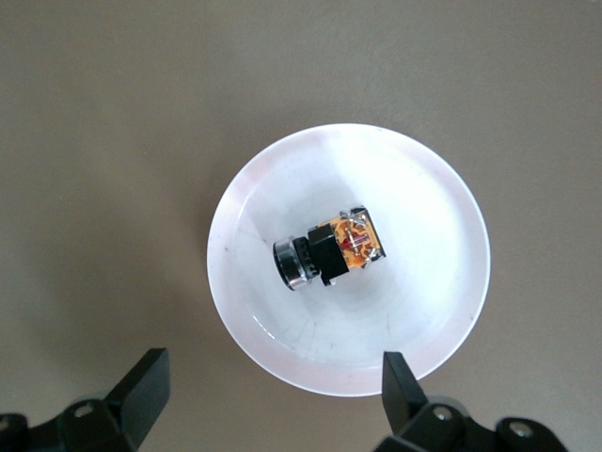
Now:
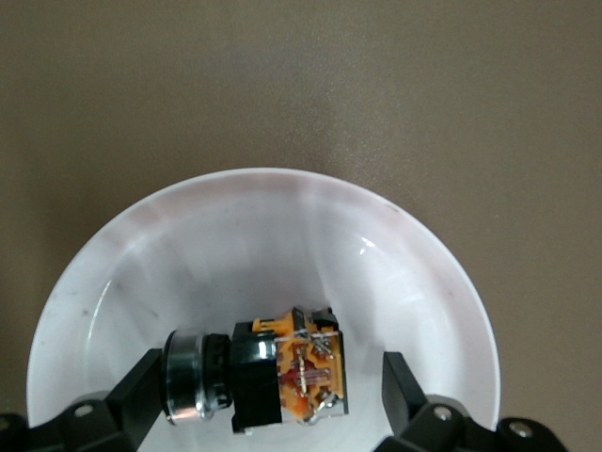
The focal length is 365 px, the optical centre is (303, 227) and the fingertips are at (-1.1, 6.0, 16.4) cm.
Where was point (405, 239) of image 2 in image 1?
[398, 148]
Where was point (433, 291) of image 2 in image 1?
[426, 174]
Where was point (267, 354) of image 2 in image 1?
[329, 235]
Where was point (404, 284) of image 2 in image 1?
[406, 176]
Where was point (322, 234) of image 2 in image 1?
[344, 162]
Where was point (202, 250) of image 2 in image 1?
[279, 194]
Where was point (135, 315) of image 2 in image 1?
[253, 244]
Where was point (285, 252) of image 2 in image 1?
[326, 181]
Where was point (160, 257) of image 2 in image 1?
[257, 206]
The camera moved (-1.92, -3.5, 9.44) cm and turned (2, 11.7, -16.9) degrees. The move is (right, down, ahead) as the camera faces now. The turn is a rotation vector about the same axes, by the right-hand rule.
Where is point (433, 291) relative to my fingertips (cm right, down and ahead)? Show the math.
Match in image 1: (426, 174)
Lens distortion: small
Without the rotation = (426, 174) rotated by (-2, -11.7, 16.9) degrees = (356, 215)
Parallax in x = 356 - 433 = -77 px
Pixels from centre = 356 - 303 = 53 px
Depth = (focal length * move right - pixels from centre * move ahead) / parallax = (365 * (-1.92) - 53 * 9.44) / (-77) = (-700.8 - 500.32) / (-77) = -1201.12 / (-77) = 15.6 cm
Right of the camera = (x - centre x) * depth / focal length = (433 - 303) * 15.6 / 365 = 5.6 cm
Down from the camera = (y - centre y) * depth / focal length = (291 - 227) * 15.6 / 365 = 2.7 cm
Offset = (right, down, depth) - fingertips = (5.6, 2.7, 15.6) - (-1.1, 6.0, 16.4) = (6.7, -3.3, -0.8) cm
If I closed now, would that point be between the fingertips? no
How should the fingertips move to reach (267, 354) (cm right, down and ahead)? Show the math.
Match in image 1: (329, 235)
Lens distortion: small
Without the rotation = (329, 235) rotated by (-2, -11.7, 16.9) degrees = (250, 244)
Parallax in y = 244 - 354 = -110 px
Pixels from centre = 244 - 227 = 17 px
Depth = (focal length * move down - pixels from centre * move ahead) / parallax = (365 * (-3.5) - 17 * 9.44) / (-110) = (-1277.5 - 160.48) / (-110) = -1437.98 / (-110) = 13.1 cm
Right of the camera = (x - centre x) * depth / focal length = (267 - 303) * 13.1 / 365 = -1.3 cm
Down from the camera = (y - centre y) * depth / focal length = (354 - 227) * 13.1 / 365 = 4.6 cm
Offset = (right, down, depth) - fingertips = (-1.3, 4.6, 13.1) - (-1.1, 6.0, 16.4) = (-0.2, -1.4, -3.3) cm
If I closed now, would that point be between the fingertips? maybe
